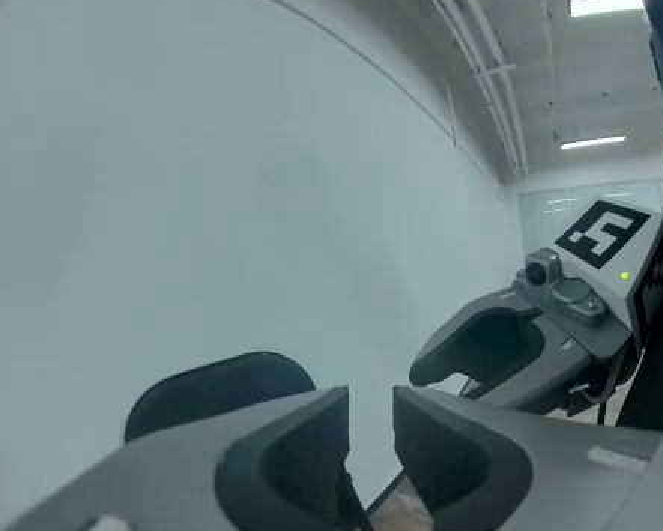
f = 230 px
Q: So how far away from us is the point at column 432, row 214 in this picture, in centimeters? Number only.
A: 119.6
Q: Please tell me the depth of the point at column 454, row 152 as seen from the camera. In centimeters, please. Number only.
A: 158.1
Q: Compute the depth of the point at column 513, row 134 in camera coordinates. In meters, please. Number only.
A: 2.166
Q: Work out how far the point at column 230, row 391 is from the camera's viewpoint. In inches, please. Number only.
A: 17.8
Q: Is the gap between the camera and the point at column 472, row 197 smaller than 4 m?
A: yes
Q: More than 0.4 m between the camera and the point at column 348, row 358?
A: yes
